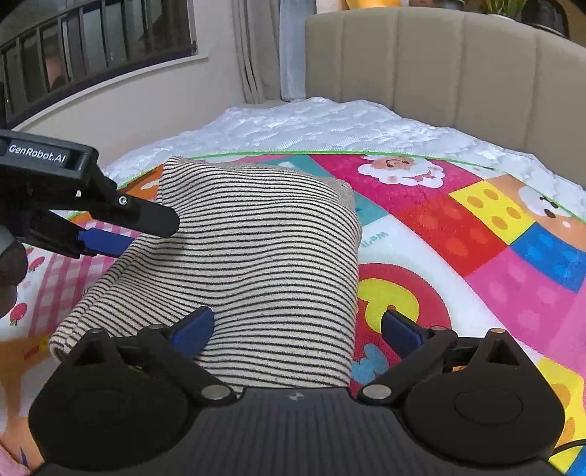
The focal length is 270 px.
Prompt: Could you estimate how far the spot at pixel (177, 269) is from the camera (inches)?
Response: 6.2 inches

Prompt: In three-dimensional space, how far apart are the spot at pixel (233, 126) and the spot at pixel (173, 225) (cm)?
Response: 52.8 centimeters

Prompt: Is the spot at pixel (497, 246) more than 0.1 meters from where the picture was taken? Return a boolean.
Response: True

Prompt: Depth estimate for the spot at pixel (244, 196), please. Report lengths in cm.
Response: 17.6 centimeters

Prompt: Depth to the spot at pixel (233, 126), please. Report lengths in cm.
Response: 59.6 centimeters

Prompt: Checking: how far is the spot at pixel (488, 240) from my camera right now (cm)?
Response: 23.2 centimeters

